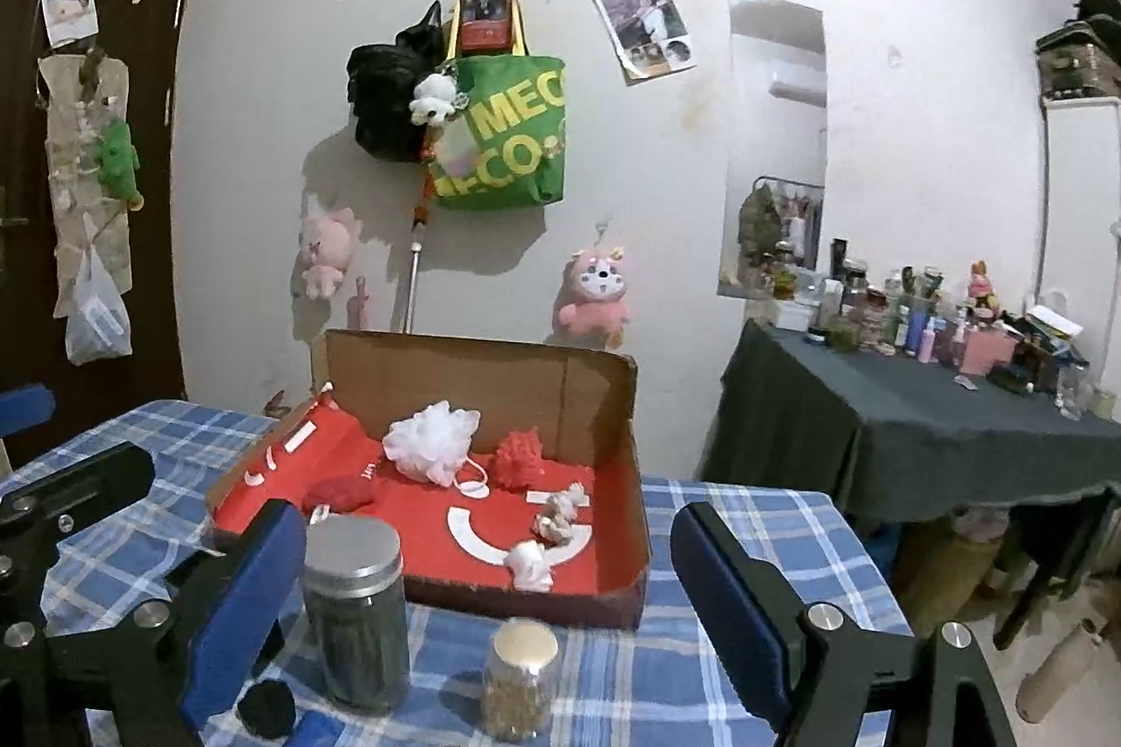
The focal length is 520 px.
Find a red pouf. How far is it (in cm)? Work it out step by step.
Location: (520, 457)
Endpoints: (513, 430), (518, 491)
Span in pixels = sqrt((518 - 513)**2 + (491 - 430)**2) = 61 px
Real span ~ 6.5 cm
Depth = focal length * real span / span in pixels = 520 * 6.5 / 61 = 55.4 cm
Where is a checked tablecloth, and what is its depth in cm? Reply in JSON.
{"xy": [656, 712], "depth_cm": 27.2}
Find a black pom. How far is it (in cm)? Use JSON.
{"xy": [268, 707], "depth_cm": 23.7}
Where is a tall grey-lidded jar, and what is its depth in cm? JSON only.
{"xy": [356, 621], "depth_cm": 24.2}
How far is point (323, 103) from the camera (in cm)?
134.2
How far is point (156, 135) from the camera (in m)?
1.38
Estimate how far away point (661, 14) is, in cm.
110.1
